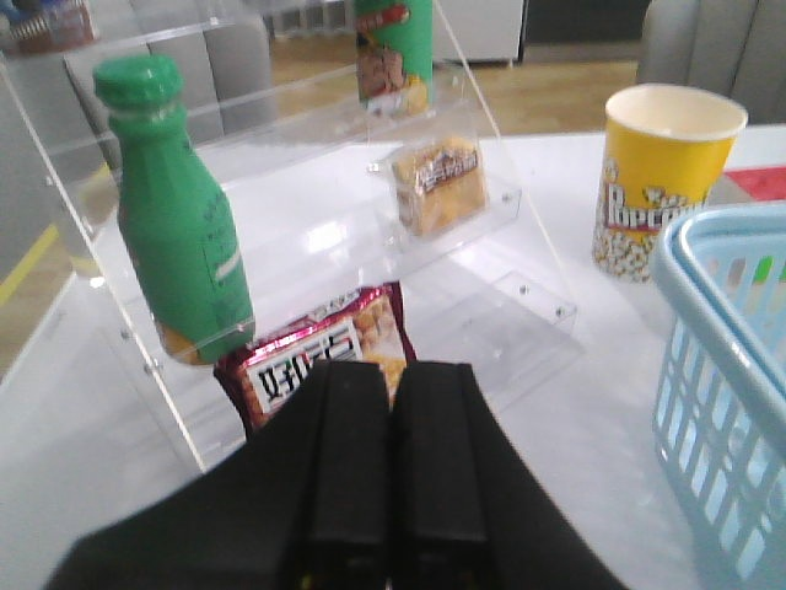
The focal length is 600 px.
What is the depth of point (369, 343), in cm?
43.0
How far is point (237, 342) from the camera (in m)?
0.404
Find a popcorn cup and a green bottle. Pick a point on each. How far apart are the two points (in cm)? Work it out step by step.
Popcorn cup: pixel (663, 172), depth ≈ 53.8 cm
Green bottle: pixel (173, 223), depth ≈ 34.5 cm
Offset in the image plane ≈ 37.0 cm
Depth offset = 53.8 - 34.5 = 19.3 cm
Total distance = sqrt(offset in the image plane^2 + depth offset^2) = sqrt(37.0^2 + 19.3^2) = 41.7 cm
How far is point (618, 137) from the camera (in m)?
0.547
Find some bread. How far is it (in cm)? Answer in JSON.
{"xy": [441, 182], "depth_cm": 49.1}
